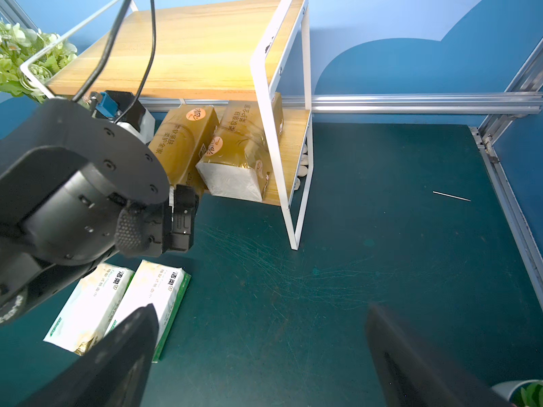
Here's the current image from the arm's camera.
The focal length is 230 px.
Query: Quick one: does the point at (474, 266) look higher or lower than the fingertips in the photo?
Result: higher
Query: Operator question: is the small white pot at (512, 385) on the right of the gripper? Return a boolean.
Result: true
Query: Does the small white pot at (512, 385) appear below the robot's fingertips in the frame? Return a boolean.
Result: true
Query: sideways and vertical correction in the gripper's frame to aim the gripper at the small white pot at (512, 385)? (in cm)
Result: 29.5 cm right, 21.8 cm down
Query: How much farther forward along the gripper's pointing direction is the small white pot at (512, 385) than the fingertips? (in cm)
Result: 8.5 cm
